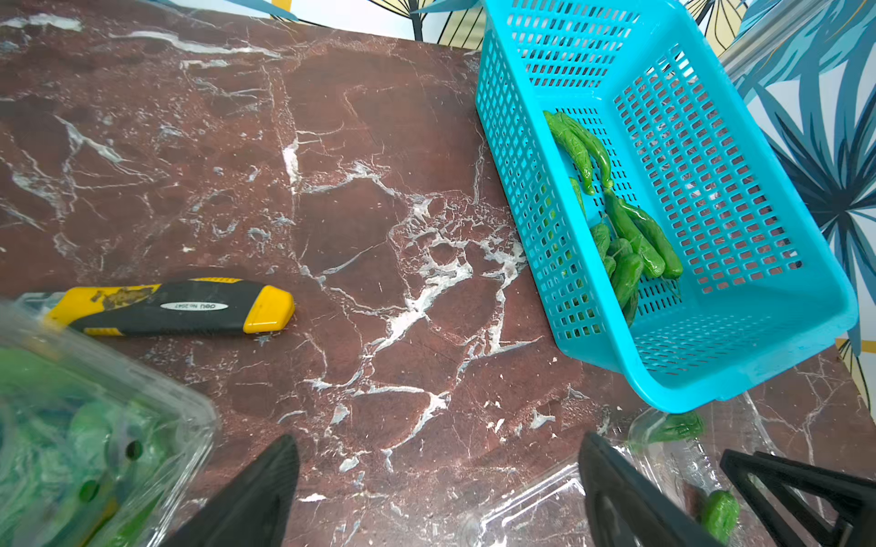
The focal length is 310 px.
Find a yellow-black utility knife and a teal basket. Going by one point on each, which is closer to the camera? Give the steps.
Yellow-black utility knife: pixel (205, 304), depth ≈ 20.2 cm
Teal basket: pixel (618, 63), depth ≈ 37.3 cm
Comparison: 20.2 < 37.3
Closer to the camera: yellow-black utility knife
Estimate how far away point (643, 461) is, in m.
0.277
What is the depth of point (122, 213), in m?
0.224
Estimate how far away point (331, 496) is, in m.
0.207
